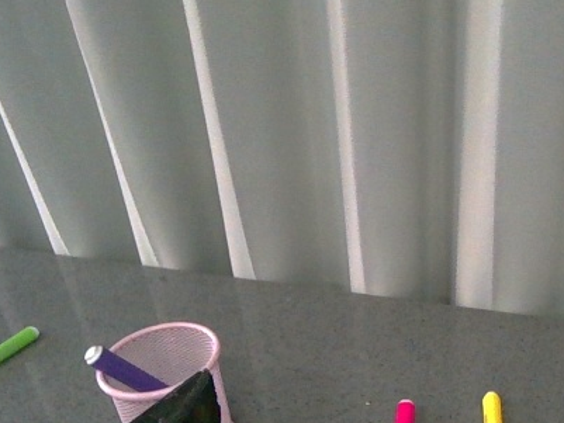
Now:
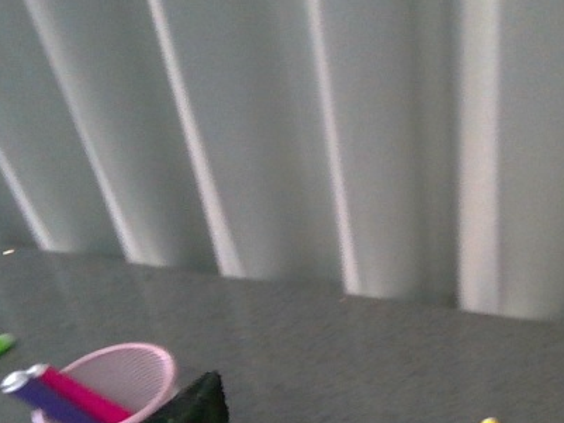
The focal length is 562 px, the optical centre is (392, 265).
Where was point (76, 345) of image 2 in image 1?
[101, 336]
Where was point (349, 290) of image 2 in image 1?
[354, 289]
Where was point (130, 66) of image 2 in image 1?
[158, 82]
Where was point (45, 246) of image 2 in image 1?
[59, 251]
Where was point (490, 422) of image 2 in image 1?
[492, 394]
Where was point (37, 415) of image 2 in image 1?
[99, 377]
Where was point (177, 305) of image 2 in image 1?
[194, 302]
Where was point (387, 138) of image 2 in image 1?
[396, 149]
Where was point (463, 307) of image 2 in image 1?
[459, 303]
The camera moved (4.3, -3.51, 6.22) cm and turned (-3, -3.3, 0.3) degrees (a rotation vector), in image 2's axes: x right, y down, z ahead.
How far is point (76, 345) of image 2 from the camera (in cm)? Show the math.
Match in image 1: (101, 336)
Lens distortion: small
Without the rotation = (101, 336) rotated by (3, 3.3, -0.3) degrees = (143, 306)
Disparity in x = 143 − 76 = 67 px
Pixels from centre = 143 − 392 = -249 px
Depth = (focal length × move right − pixels from centre × move ahead) / disparity = (562 × 4.3 − (-249) × 6.22) / 67 = (2416.6 − (-1548.78)) / 67 = 3965.38 / 67 = 59.2 cm
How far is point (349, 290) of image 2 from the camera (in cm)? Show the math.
Match in image 1: (354, 289)
Lens distortion: small
Without the rotation = (354, 289) rotated by (3, 3.3, -0.3) degrees = (387, 260)
Disparity in x = 387 − 349 = 38 px
Pixels from centre = 387 − 392 = -5 px
Depth = (focal length × move right − pixels from centre × move ahead) / disparity = (562 × 4.3 − (-5) × 6.22) / 38 = (2416.6 − (-31.1)) / 38 = 2447.7 / 38 = 64.4 cm
